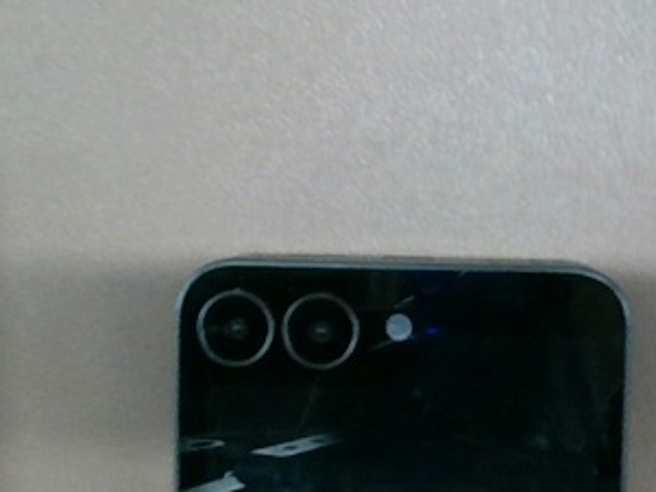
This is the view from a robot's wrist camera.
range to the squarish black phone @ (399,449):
5.1 inches
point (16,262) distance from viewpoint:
6.2 inches
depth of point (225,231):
5.9 inches
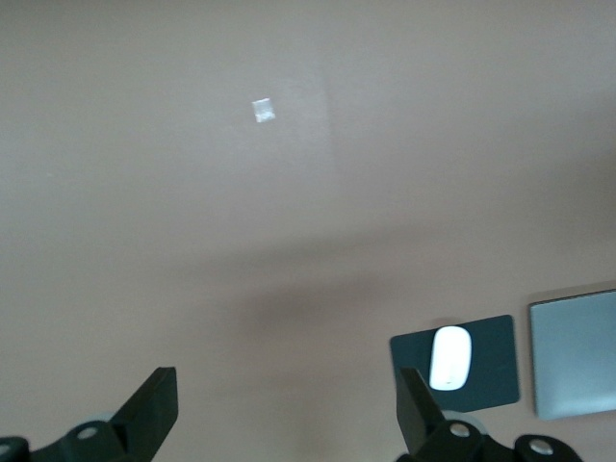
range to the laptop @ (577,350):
24.1 inches
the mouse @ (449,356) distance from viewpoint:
23.4 inches
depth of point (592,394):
24.8 inches
